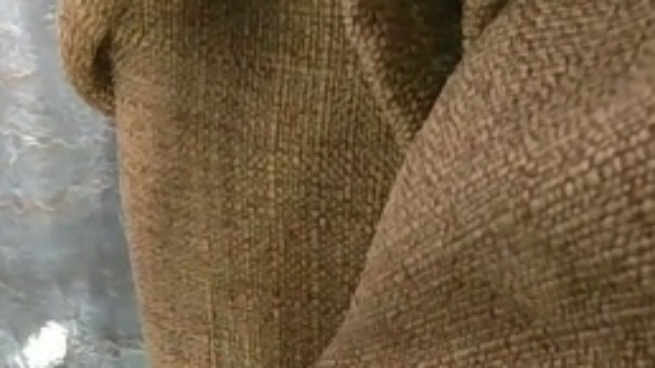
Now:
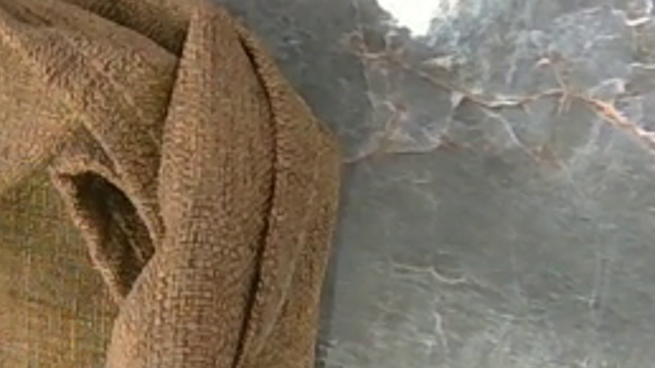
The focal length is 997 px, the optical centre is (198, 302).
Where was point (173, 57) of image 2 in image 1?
out of view
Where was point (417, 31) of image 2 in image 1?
out of view
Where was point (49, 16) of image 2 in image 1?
out of view
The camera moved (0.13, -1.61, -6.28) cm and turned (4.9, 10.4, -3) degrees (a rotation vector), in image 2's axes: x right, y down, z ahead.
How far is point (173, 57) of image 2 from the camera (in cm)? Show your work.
Match in image 1: out of view, so can't triangulate
Estimated depth ≈ 15.7 cm
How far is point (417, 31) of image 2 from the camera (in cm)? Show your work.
Match in image 1: out of view, so can't triangulate
Estimated depth ≈ 16.1 cm
